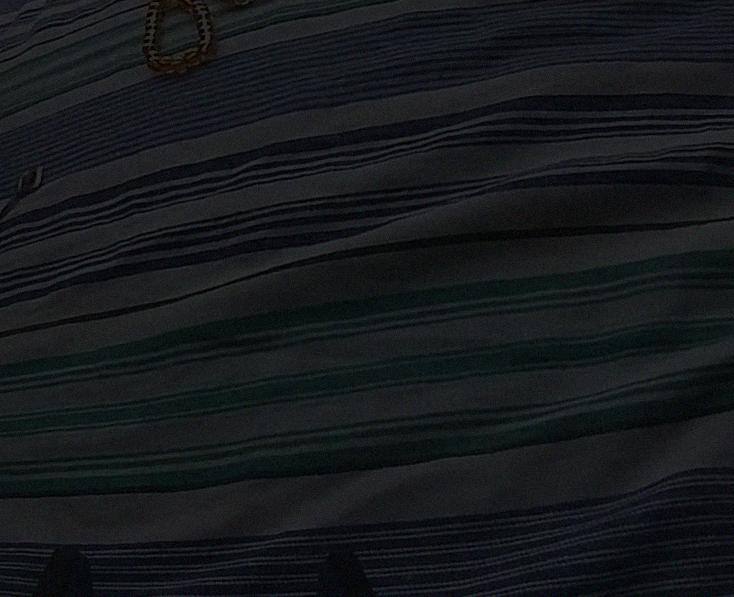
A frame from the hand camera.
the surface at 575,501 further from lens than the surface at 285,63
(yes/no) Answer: No
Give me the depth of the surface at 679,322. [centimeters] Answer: Roughly 14.9 centimetres
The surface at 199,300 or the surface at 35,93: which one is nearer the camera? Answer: The surface at 199,300
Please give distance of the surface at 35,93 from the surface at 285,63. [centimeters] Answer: Roughly 14.0 centimetres
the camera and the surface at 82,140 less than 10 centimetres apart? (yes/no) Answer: No
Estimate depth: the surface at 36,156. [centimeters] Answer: Roughly 24.5 centimetres
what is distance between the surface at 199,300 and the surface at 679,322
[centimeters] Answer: Roughly 13.4 centimetres
